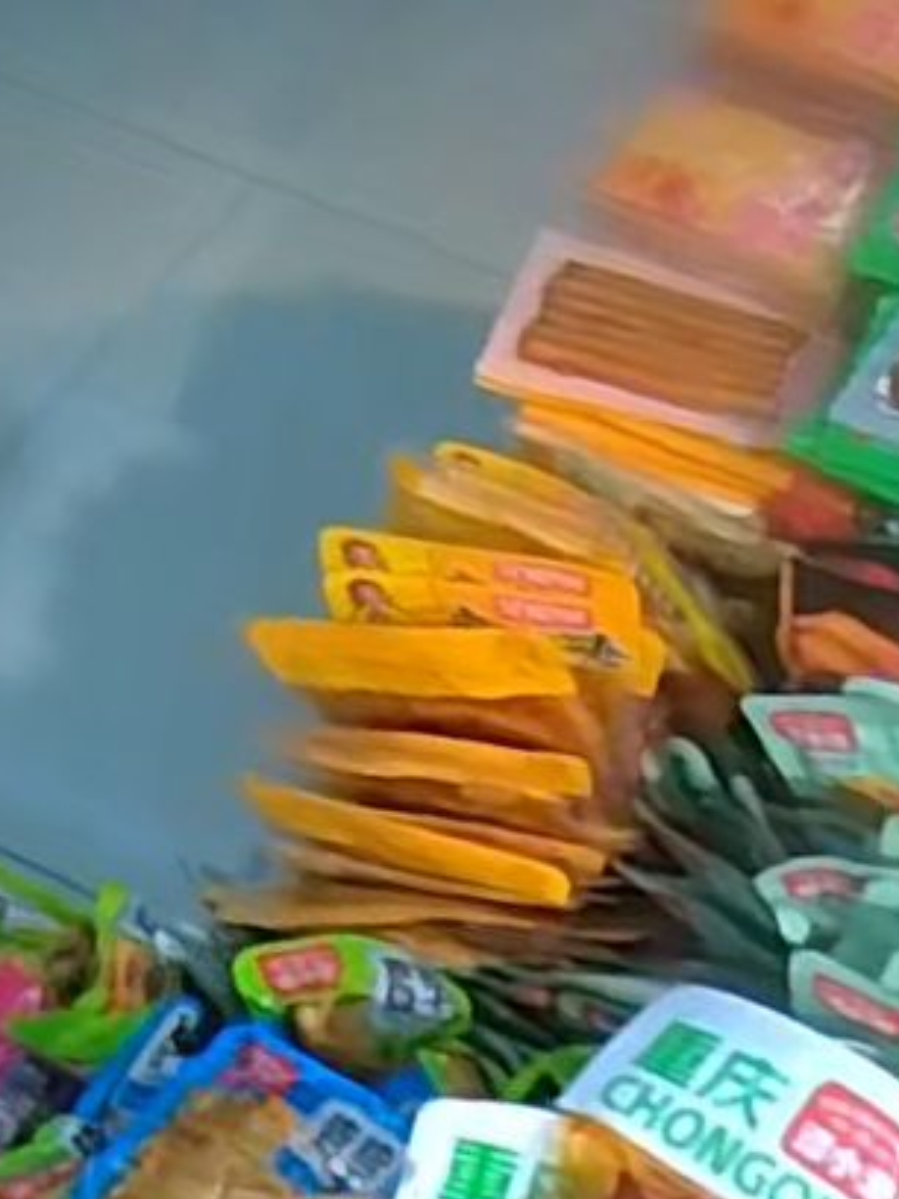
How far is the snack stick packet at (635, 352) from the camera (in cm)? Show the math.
Edge pixels: (502, 305), (807, 401)
Physical span ≈ 10.9 cm
Apparent span = √((807 - 502)² + (401 - 305)²) = 320 px
Focal length ≈ 1770 px
Distance = focal length × physical span / apparent span = 1770 × 10.9 / 320 = 60.3 cm
